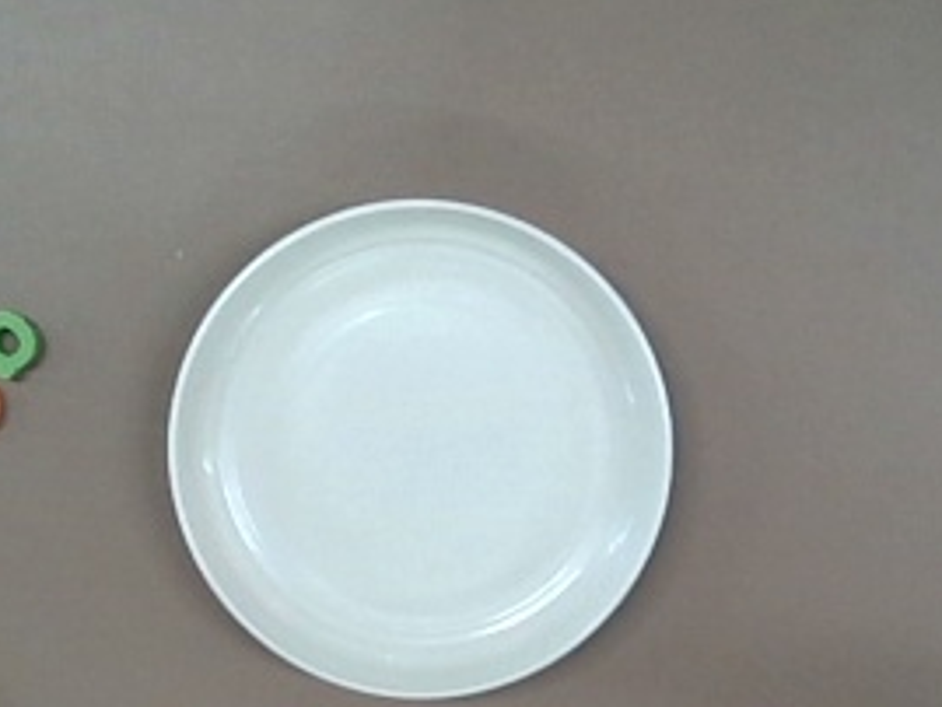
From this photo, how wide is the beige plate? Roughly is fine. about 20 centimetres
